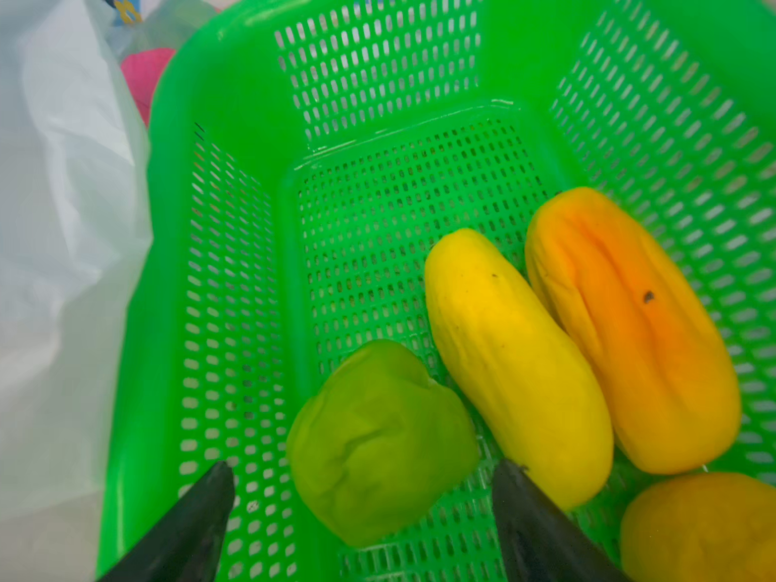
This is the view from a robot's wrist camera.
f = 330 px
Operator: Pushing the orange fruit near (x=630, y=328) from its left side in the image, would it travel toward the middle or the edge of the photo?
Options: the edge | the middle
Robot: the edge
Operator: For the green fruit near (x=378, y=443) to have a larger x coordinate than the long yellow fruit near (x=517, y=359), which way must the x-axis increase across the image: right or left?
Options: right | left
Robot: left
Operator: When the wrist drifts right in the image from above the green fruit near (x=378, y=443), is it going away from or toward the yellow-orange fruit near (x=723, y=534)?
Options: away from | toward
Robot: toward
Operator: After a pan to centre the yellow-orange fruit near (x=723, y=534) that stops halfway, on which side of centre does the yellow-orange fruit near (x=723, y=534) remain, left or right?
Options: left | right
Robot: right
